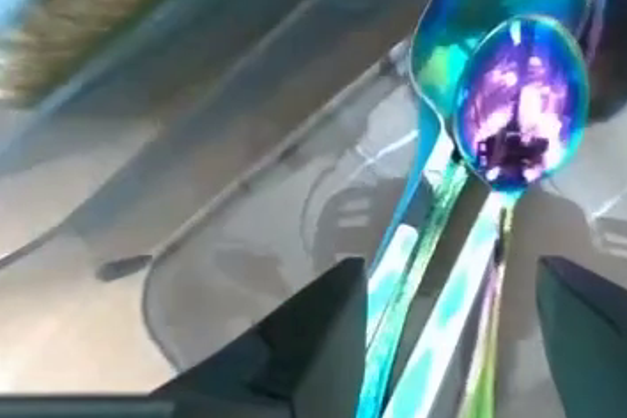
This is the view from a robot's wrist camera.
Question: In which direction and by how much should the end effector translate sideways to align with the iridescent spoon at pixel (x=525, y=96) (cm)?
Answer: 1.5 cm right.

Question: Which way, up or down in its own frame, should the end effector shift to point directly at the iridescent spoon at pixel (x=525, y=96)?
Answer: Up.

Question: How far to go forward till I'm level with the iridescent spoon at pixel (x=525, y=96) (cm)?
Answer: 1.9 cm.

